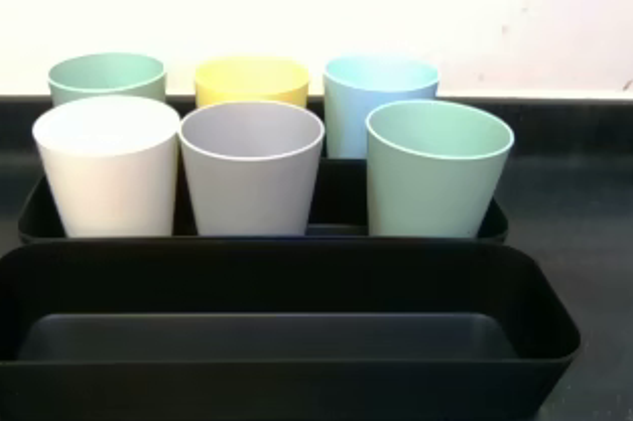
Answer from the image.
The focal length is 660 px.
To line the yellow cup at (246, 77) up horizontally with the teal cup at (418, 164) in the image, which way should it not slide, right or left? Left
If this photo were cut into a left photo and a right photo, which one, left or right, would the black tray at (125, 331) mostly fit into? Left
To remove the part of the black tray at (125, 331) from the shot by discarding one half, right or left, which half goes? Left
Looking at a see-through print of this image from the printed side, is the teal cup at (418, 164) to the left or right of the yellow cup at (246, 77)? Right
